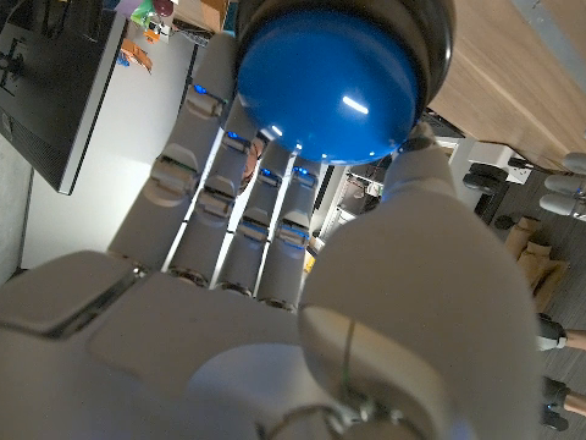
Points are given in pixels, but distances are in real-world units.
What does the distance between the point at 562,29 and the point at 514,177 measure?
501mm

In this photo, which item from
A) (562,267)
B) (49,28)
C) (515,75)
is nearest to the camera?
(515,75)

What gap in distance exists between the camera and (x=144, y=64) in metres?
1.597

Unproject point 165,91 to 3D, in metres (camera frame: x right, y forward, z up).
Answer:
(-0.892, 1.864, 0.827)

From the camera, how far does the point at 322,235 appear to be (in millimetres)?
2533

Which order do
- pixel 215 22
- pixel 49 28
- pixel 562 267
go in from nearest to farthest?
pixel 215 22
pixel 49 28
pixel 562 267

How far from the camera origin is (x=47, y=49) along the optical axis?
24.13 inches

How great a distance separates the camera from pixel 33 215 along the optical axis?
179.6 cm

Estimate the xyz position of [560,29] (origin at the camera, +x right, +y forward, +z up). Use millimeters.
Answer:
(255, 274, 167)

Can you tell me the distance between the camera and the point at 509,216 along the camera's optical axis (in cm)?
174.7

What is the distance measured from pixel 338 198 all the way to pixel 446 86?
200.3 centimetres

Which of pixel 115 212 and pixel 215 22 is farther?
pixel 115 212

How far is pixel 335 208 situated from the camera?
2.479 metres

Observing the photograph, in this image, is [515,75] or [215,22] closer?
[515,75]

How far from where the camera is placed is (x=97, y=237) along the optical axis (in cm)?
198.6

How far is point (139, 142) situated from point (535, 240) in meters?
2.549

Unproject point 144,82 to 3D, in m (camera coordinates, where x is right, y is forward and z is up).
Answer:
(-1.007, 1.806, 0.857)

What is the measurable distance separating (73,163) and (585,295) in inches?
86.87

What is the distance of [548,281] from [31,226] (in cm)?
322.1

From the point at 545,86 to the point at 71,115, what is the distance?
2.705 feet

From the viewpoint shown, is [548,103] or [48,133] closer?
[548,103]

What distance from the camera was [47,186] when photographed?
5.831ft

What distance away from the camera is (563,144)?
1.702 ft
